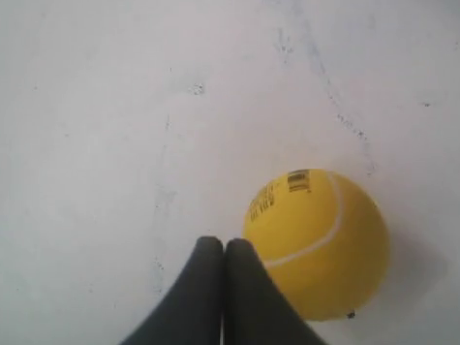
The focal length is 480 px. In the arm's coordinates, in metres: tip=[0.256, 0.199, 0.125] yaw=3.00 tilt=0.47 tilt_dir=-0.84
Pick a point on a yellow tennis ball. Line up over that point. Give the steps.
Yellow tennis ball: pixel (318, 242)
Spot straight below the gripper: (271, 233)
Gap right in the image ≈ 0.015 m
Gap up in the image ≈ -0.001 m
Image right, in the arm's axes = (cos(yaw), sin(yaw)) = (cos(3.00), sin(3.00)) = (-0.990, 0.141)
Image up, in the arm's axes = (-sin(yaw), cos(yaw)) = (-0.141, -0.990)
Move = gap right × image right + gap up × image up = 0.015 × (-0.990, 0.141) + (-0.001) × (-0.141, -0.990) = (-0.015, 0.003) m
Target = tip + move = (0.256, 0.199) + (-0.015, 0.003) = (0.241, 0.202) m
Distance to move = √((-0.015)² + 0.003²) = 0.015 m
Lined up already (within 0.02 m)? 0.015 < 0.02, so yes
